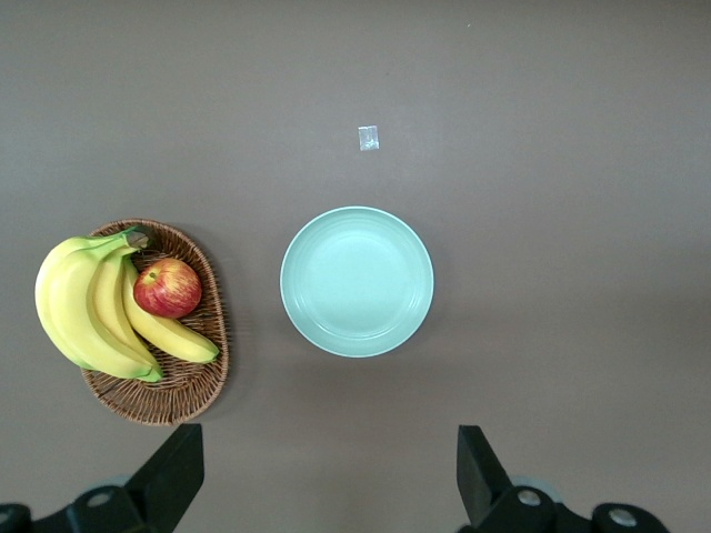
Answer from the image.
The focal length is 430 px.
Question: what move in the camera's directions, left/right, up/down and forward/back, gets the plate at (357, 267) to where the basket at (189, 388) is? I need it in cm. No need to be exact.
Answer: 23 cm to the left; 17 cm down; 2 cm forward

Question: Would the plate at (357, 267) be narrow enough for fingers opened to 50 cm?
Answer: yes

